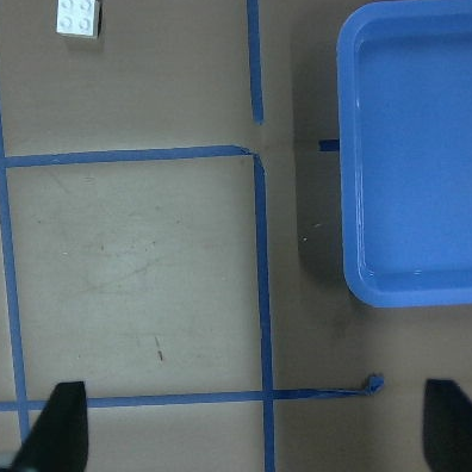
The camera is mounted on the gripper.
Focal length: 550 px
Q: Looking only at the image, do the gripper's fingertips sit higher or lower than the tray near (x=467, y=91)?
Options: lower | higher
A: lower
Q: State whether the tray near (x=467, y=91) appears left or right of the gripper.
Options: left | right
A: right
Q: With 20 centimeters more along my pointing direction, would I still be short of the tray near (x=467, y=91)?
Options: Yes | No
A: Yes
